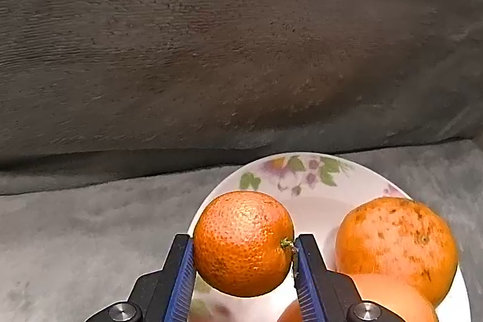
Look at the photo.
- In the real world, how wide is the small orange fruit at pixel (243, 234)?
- 3.3 cm
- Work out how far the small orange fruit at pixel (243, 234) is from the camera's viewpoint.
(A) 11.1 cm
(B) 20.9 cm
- A
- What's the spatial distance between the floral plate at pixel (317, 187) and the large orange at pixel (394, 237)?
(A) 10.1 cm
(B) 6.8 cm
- B
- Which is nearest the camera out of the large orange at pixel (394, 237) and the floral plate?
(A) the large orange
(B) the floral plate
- A
